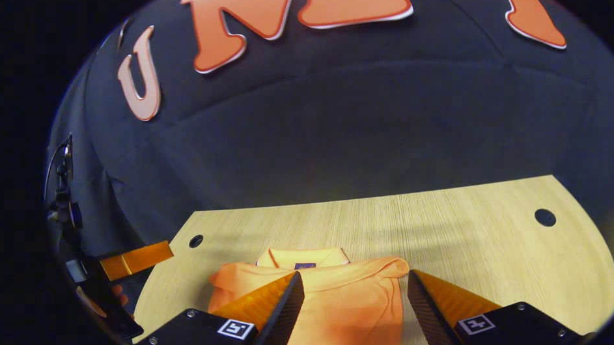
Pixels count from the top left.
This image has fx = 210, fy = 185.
> From this vantage point, how far off is the spot at pixel x=279, y=116? Tell me briefly.
I'd estimate 34.3 cm.
> From this vantage point, how far off is the spot at pixel x=237, y=275? Tell me briefly.
I'd estimate 32.4 cm.
> From this vantage point, how far off is the spot at pixel x=372, y=140? Tell me briefly.
I'd estimate 33.8 cm.
